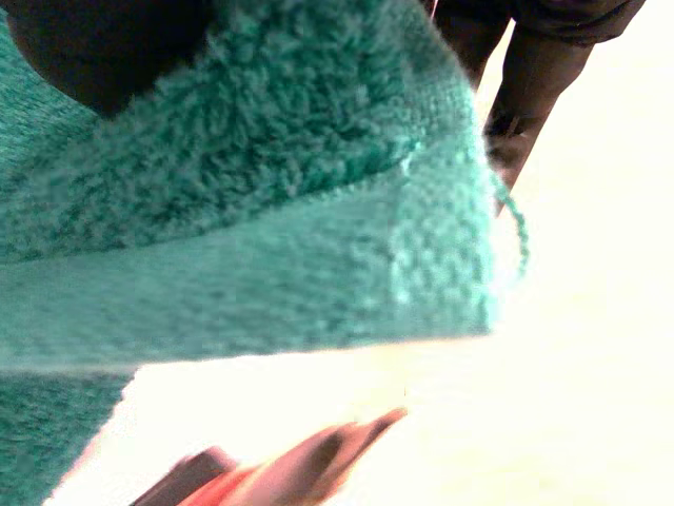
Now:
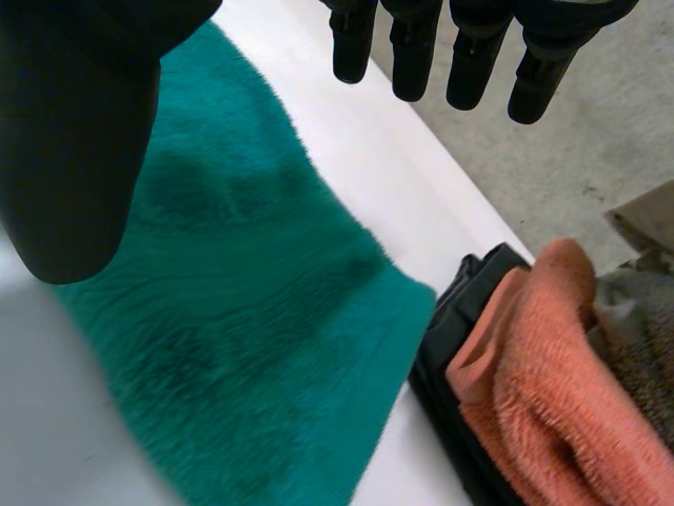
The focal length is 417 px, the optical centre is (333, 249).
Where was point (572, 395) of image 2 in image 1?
out of view
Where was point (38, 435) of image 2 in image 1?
out of view
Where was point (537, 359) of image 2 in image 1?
out of view
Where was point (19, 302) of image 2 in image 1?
out of view
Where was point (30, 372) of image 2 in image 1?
out of view
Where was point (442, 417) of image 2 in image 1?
out of view
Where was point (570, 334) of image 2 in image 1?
out of view
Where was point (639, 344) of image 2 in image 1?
out of view
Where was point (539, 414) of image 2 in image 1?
out of view
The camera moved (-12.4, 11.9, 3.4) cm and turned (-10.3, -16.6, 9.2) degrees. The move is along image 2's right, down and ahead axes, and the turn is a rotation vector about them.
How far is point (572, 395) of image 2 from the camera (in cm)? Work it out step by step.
In image 1: out of view, so can't triangulate
Depth by eye: about 14.6 cm
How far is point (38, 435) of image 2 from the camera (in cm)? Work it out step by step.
In image 1: out of view, so can't triangulate
Depth by eye: about 11.4 cm
